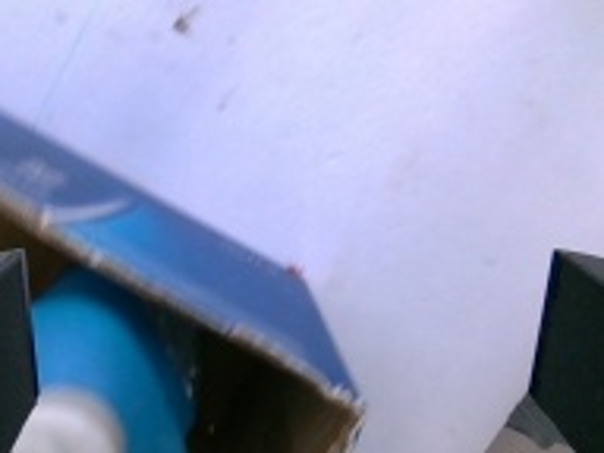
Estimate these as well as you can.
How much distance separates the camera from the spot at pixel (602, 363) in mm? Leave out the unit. 95
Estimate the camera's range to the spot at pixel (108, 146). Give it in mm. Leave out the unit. 335
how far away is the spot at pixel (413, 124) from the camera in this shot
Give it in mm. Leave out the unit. 353
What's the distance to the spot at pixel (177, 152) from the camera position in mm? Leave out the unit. 340
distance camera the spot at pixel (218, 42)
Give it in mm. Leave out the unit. 335
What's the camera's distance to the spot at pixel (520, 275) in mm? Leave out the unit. 373
